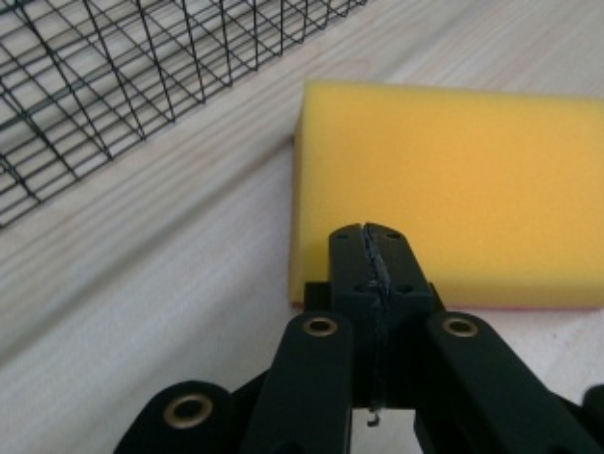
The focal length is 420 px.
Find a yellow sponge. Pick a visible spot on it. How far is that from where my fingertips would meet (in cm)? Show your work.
Where the fingertips would meet: at (362, 258), depth ≈ 11.4 cm
Yellow sponge: at (493, 172), depth ≈ 13.7 cm
Ahead = object depth - fingertip depth = 13.7 - 11.4 = 2.3 cm
Right of the fingertips ≈ 4.5 cm
Down from the fingertips ≈ -2.7 cm
Straight-line distance = √(ahead² + right² + down²) = √(2.3² + 4.5² + (-2.7)²) = 5.7 cm
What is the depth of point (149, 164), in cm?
15.1
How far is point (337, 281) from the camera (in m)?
0.08
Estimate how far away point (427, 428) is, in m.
0.07
